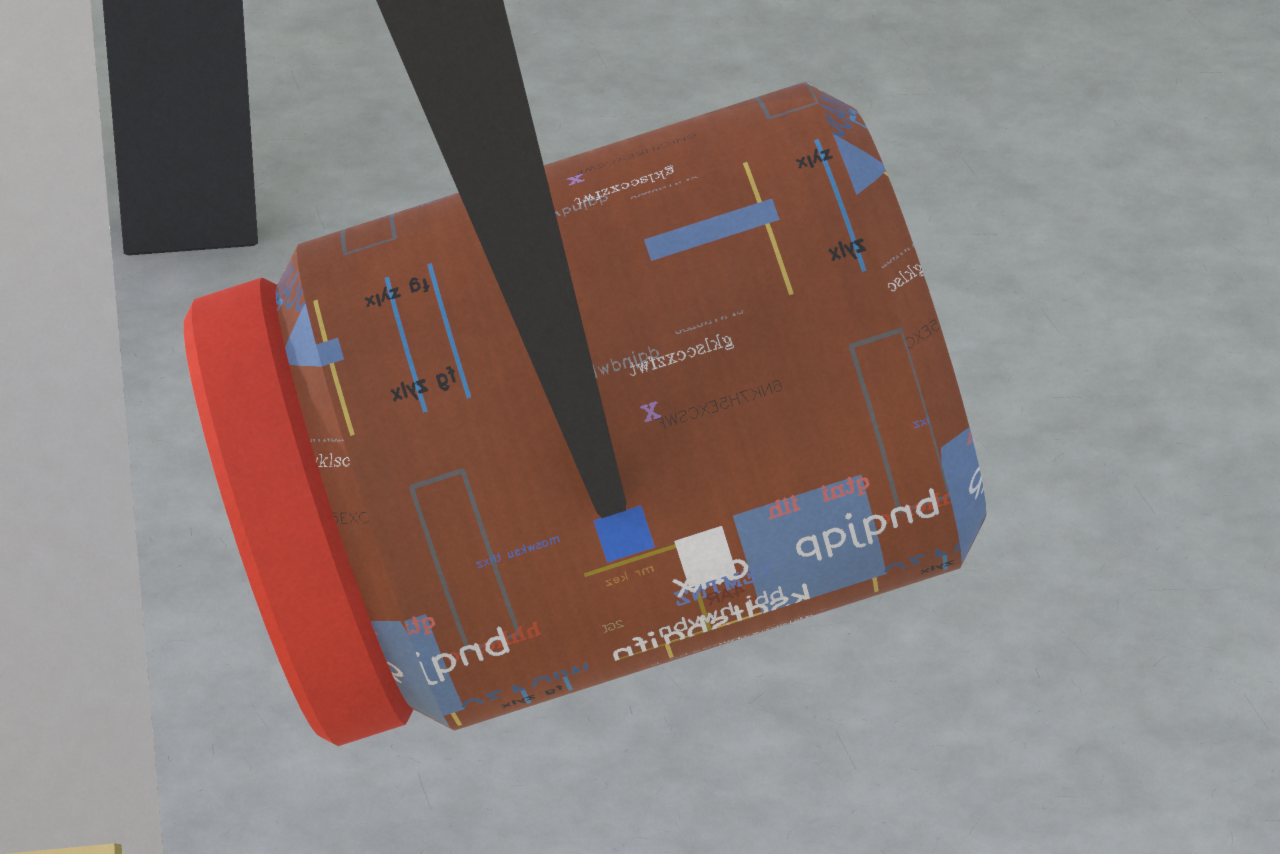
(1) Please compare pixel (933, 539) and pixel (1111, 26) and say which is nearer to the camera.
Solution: Pixel (933, 539)
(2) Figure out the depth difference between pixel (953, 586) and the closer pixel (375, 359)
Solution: 228.7 cm
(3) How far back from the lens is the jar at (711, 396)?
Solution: 55.4 cm
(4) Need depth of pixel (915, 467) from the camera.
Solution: 56.1 cm
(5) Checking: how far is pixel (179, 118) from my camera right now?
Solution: 326.4 cm
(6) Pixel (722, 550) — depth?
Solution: 56.3 cm
